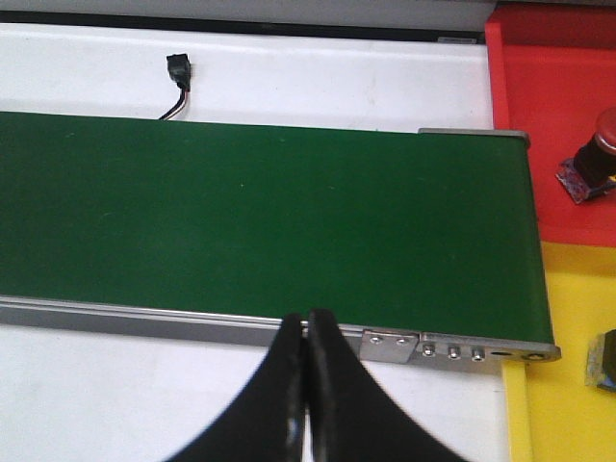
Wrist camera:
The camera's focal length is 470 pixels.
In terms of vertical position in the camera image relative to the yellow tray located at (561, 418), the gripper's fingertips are further up.
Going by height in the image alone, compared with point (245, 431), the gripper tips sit higher.
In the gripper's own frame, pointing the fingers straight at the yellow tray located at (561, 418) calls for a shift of 16.5 centimeters right and 16.3 centimeters down.
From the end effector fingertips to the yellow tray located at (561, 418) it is 27.8 centimeters.
